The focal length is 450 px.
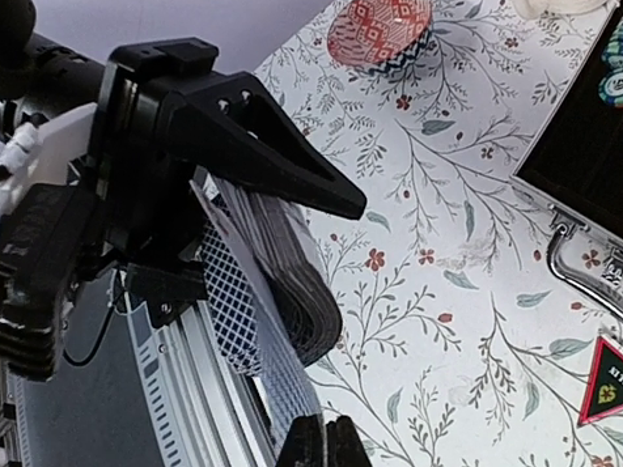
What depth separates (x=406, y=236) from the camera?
37.2 centimetres

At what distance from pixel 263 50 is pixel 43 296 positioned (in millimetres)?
623

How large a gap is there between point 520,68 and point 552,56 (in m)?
0.035

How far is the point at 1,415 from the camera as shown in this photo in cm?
62.4

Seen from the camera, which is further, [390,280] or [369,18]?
[369,18]

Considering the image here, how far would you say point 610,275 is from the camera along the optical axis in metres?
0.253

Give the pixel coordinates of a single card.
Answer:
(289, 385)

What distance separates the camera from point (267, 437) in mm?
372

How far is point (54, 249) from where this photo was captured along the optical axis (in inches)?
3.82

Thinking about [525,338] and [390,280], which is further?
[390,280]

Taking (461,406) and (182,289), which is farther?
(461,406)

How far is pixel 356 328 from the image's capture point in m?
0.366

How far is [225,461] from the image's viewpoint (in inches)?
15.13

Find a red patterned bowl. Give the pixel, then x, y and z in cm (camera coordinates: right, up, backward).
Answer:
(381, 25), at (7.8, 23.0, -45.5)

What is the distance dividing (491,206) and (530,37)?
183 millimetres

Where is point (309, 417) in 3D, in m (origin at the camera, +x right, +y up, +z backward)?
(-0.001, -0.040, -0.091)

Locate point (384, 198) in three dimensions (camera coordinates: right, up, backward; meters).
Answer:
(0.065, 0.032, -0.398)

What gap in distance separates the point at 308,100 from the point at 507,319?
0.332 m

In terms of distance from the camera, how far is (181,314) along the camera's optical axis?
486mm
